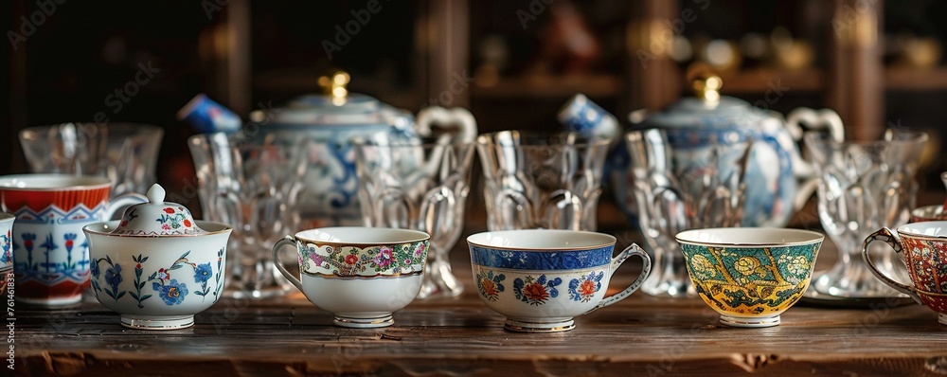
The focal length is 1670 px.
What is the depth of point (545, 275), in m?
1.033
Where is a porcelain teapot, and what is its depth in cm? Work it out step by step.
Pixel: (337, 137)
Opposite edges: (246, 135), (470, 113)
Size in the image = sqrt((470 - 246)^2 + (135 - 113)^2) = 225 px
Real size: about 17.8 cm
Depth = focal length * real size / size in the image = 1670 * 17.8 / 225 = 132.1 cm
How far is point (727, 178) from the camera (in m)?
1.201
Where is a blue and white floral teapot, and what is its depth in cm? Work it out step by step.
Pixel: (740, 125)
Opposite edges: (630, 119), (812, 167)
Size in the image = sqrt((812 - 630)^2 + (167 - 119)^2) = 188 px
Real size: about 15.0 cm
Depth = focal length * real size / size in the image = 1670 * 15.0 / 188 = 133.2 cm
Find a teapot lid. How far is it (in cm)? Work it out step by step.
Pixel: (331, 107)
Opposite edges: (250, 115), (405, 111)
Size in the image = sqrt((405 - 250)^2 + (115 - 111)^2) = 155 px
Real size: about 12.5 cm
Depth = focal length * real size / size in the image = 1670 * 12.5 / 155 = 134.7 cm
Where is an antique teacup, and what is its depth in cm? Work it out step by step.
Pixel: (548, 275)
Opposite edges: (474, 277), (649, 271)
Size in the image = sqrt((649 - 474)^2 + (277 - 271)^2) = 175 px
Real size: about 10.9 cm
Depth = focal length * real size / size in the image = 1670 * 10.9 / 175 = 104.0 cm
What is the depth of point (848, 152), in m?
1.170
